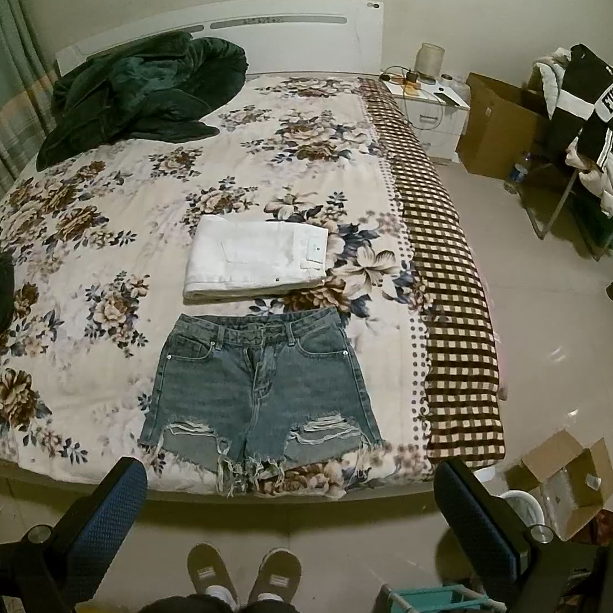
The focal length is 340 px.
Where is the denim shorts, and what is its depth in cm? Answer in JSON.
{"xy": [253, 396], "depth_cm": 84.5}
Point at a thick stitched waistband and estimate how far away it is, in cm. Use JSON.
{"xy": [251, 331], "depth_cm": 89.2}
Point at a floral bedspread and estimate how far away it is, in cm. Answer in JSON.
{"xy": [96, 233], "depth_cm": 108.5}
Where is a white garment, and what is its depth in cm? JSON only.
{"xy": [235, 258], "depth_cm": 94.2}
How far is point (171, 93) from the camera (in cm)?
126.9
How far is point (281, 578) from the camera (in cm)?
109.3
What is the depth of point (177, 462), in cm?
80.7
